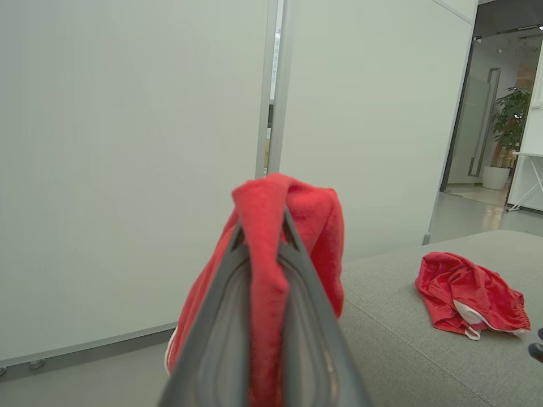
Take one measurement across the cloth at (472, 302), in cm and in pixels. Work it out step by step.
Physical span ≈ 12.0 cm
Edge pixels: (464, 333), (483, 267)
Span in the image = √((483 − 464)² + (333 − 267)²) = 69 px
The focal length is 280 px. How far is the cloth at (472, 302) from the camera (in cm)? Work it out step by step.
Distance from the camera = focal length × physical span ÷ span in the image = 280 × 12.0 ÷ 69 = 48.7 cm
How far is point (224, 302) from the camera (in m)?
0.07
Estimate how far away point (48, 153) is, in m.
0.58
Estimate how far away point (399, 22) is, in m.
0.98
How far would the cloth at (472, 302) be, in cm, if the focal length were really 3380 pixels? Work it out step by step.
Distance from the camera = focal length × physical span ÷ span in the image = 3380 × 12.0 ÷ 69 = 587.8 cm
